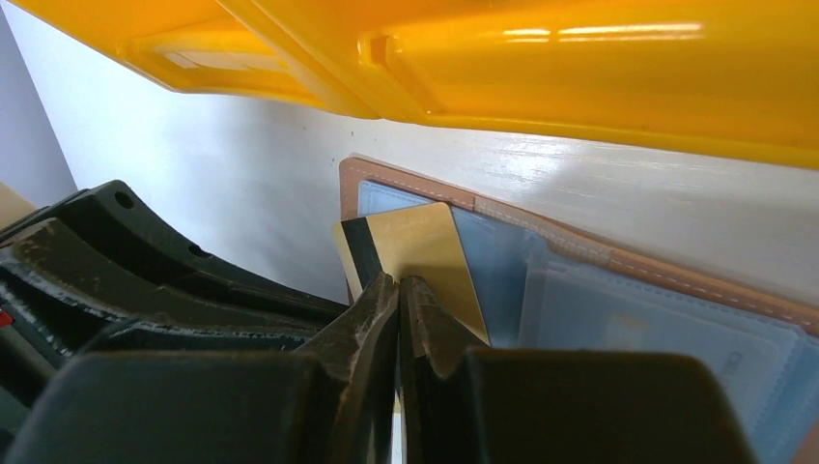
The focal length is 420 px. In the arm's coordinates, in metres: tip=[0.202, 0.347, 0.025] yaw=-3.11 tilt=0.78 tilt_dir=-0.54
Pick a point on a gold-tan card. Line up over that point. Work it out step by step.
Gold-tan card: pixel (426, 243)
Where the gripper would land: (402, 279)
Error right in the image ≈ 0.006 m
Error up in the image ≈ 0.015 m
Image right, in the arm's axes = (cos(yaw), sin(yaw)) = (cos(-3.11), sin(-3.11)) = (-1.000, -0.032)
Image up, in the arm's axes = (-sin(yaw), cos(yaw)) = (0.032, -1.000)
Move = error right * image right + error up * image up = 0.006 * (-1.000, -0.032) + 0.015 * (0.032, -1.000) = (-0.006, -0.015) m
Goal = tip + move = (0.202, 0.347) + (-0.006, -0.015) = (0.196, 0.332) m
Length of the move = sqrt((-0.006)^2 + (-0.015)^2) = 0.016 m
Lined up already (within 0.02 m)? 0.016 < 0.02, so yes
